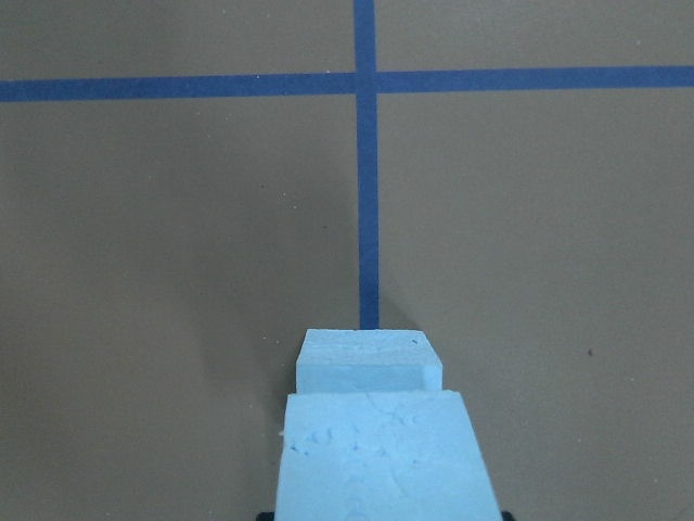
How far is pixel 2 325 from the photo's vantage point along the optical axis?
0.257 m

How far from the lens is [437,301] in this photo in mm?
256

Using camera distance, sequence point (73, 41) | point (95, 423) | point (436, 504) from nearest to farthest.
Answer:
point (436, 504) < point (73, 41) < point (95, 423)

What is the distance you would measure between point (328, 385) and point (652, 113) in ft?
0.669

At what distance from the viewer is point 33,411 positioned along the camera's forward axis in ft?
0.862

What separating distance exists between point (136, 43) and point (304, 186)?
4.13 inches

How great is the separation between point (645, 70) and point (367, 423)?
217 mm

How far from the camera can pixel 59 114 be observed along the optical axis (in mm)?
245

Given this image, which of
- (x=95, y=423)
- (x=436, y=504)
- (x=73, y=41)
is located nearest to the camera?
(x=436, y=504)

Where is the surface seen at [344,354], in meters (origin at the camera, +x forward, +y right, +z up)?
(0.215, -0.001, -0.039)

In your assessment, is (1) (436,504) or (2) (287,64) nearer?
(1) (436,504)

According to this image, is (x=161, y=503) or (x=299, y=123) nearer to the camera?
(x=299, y=123)

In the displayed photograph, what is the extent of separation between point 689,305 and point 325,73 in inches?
8.55

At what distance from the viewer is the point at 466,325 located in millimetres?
257

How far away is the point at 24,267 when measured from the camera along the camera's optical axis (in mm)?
254

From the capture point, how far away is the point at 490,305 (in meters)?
0.256

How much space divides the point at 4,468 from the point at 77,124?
0.185 metres

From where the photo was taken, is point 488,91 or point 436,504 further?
point 488,91

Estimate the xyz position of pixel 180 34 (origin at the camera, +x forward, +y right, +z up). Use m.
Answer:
(0.241, -0.080, 0.109)

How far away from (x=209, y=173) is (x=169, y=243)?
0.134ft

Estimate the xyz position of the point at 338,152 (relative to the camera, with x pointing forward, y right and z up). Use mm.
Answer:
(247, -4, 54)

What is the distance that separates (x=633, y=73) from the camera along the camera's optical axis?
0.243 metres

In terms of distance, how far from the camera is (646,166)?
0.814 ft
